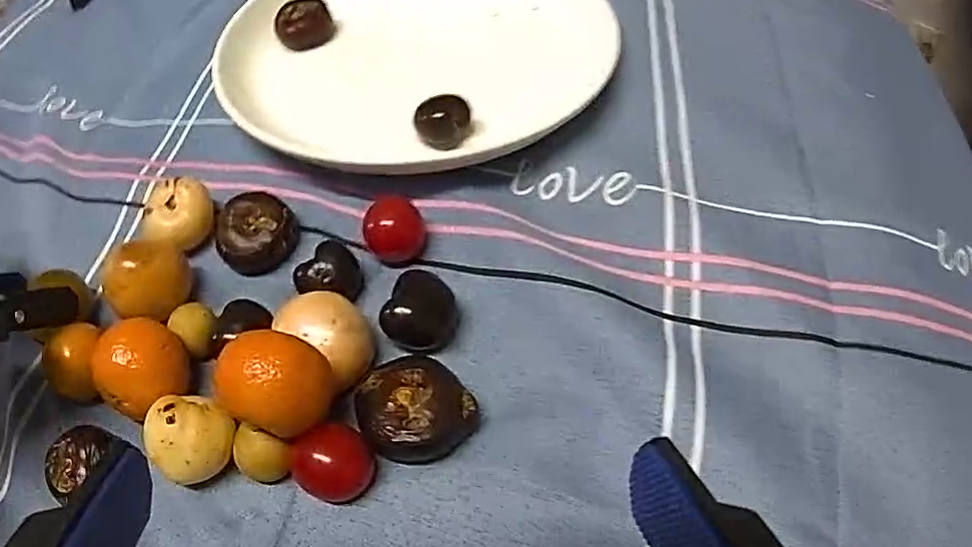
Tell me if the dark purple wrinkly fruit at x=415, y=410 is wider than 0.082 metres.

No.

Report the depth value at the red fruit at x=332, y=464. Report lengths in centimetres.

Depth: 22.4 centimetres.

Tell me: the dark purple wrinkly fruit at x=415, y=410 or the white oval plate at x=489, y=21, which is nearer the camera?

It looks like the dark purple wrinkly fruit is nearer.

